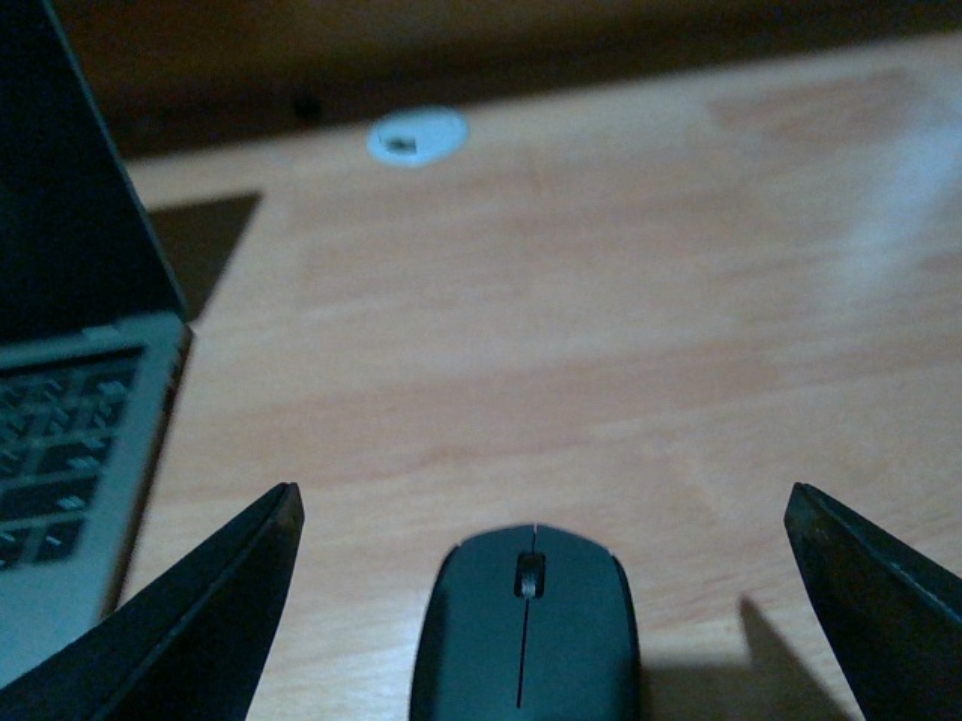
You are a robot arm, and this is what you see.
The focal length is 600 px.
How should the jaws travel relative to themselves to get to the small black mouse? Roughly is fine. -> That's 5mm to the right, 69mm down and 24mm forward.
